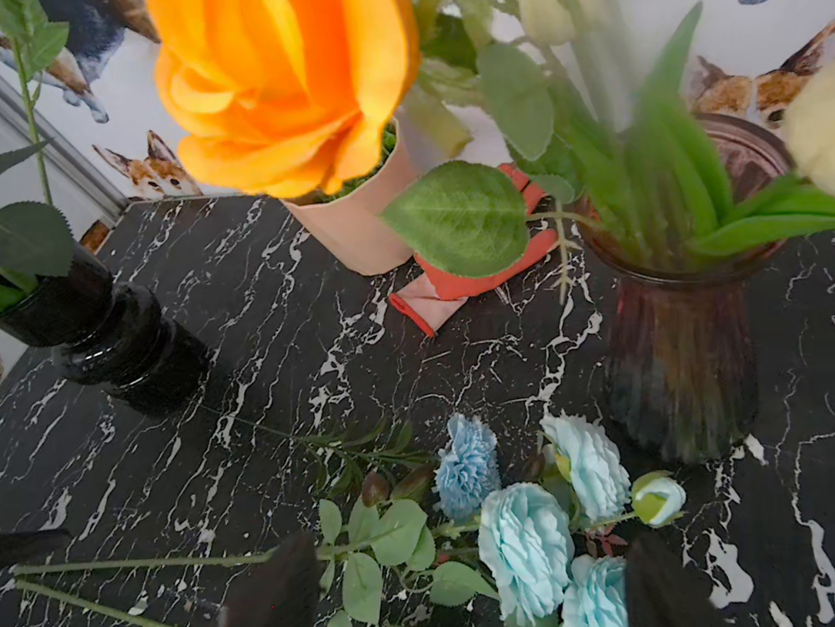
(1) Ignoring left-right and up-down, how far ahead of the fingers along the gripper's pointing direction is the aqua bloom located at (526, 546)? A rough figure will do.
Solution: 5 in.
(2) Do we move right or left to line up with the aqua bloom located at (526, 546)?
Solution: Right.
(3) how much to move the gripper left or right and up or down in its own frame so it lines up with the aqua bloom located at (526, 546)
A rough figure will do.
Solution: Right by 1 in; down by 7 in.
